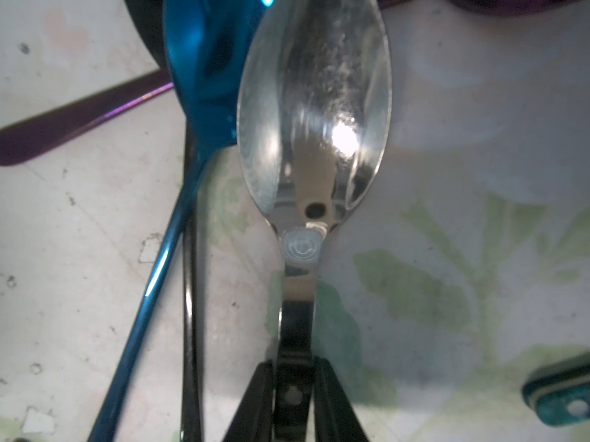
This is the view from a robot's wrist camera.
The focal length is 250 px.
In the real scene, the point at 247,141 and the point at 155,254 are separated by 5.2 centimeters, point to point.
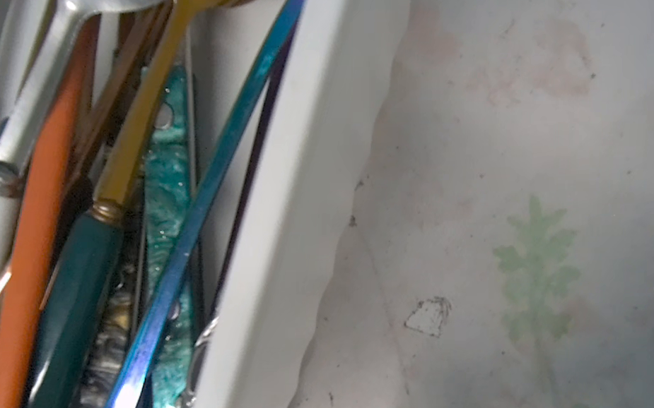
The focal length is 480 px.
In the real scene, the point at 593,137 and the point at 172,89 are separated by 11.0 centimeters, point to point.
